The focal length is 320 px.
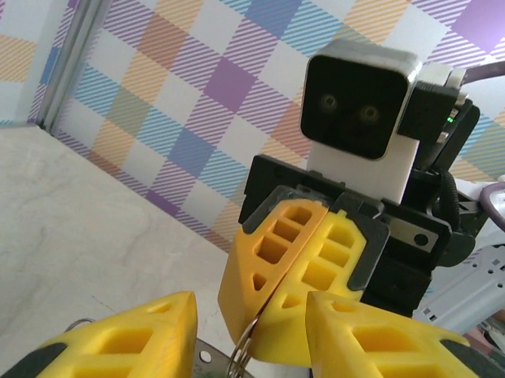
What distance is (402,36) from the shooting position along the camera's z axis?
0.61 m

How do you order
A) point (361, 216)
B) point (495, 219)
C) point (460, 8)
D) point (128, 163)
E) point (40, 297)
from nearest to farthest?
point (361, 216) < point (495, 219) < point (40, 297) < point (460, 8) < point (128, 163)

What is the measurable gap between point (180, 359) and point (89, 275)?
1.396 feet

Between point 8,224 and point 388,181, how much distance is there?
491 millimetres

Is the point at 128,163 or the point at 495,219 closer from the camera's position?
the point at 495,219

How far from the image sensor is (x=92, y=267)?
452 mm

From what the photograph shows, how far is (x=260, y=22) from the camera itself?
649 mm

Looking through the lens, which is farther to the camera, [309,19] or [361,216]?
[309,19]

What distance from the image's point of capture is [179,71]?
0.70 metres

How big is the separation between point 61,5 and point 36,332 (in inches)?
24.43

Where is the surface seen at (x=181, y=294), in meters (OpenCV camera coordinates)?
(-0.019, 0.028, 0.086)

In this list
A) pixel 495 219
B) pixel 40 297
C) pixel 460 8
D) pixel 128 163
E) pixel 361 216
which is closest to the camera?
pixel 361 216

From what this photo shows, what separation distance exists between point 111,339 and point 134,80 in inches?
29.32

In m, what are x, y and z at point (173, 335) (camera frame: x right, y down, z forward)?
(-0.017, 0.032, 0.069)

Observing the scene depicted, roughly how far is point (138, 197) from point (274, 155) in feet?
1.00

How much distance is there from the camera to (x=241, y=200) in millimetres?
747

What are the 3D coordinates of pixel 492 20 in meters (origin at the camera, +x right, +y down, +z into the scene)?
(0.438, -0.308, 0.585)

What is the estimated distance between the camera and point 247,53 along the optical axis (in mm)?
668

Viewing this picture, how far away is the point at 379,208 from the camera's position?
0.14 metres

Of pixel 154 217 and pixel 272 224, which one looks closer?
pixel 272 224

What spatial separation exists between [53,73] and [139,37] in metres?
0.21

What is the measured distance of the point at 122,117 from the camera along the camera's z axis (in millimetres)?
744

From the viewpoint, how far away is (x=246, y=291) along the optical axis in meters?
0.10
